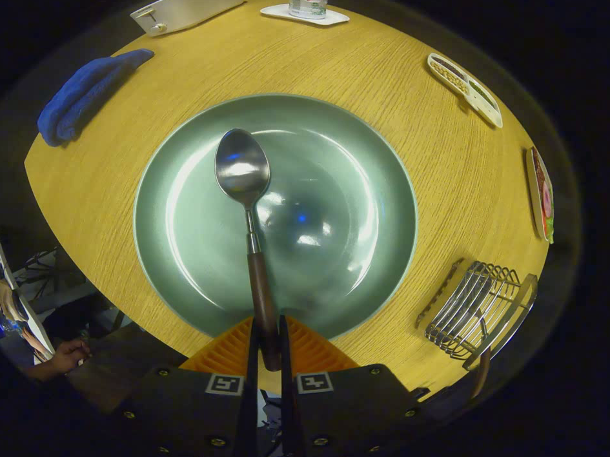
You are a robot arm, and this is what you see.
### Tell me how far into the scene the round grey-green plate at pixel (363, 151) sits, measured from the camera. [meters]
0.148 meters

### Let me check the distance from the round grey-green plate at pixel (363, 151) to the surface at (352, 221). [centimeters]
6.2 centimeters

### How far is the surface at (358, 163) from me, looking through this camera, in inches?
6.0 inches

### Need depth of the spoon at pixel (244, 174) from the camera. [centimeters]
13.9 centimeters

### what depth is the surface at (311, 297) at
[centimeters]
15.5 centimeters

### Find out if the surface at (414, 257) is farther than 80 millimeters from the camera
yes

